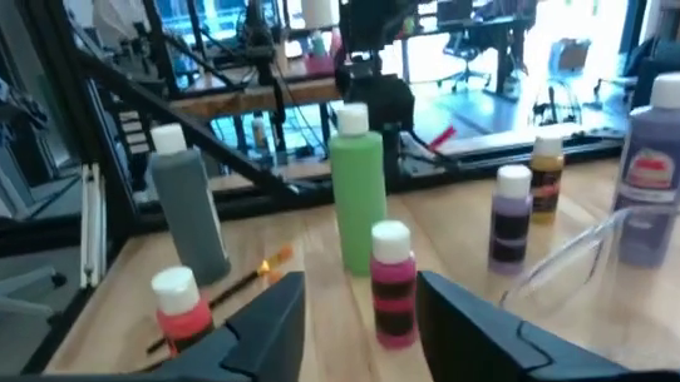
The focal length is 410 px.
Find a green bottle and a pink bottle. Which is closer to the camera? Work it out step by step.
Green bottle: at (358, 188), depth ≈ 37.0 cm
Pink bottle: at (393, 282), depth ≈ 29.3 cm
Compare the depths: 29.3 < 37.0
Closer to the camera: pink bottle
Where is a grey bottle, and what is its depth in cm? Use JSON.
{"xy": [188, 208], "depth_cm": 38.7}
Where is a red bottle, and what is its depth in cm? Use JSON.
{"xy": [178, 307], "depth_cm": 26.5}
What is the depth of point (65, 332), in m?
0.385
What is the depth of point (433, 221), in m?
0.489
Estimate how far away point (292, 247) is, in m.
0.475
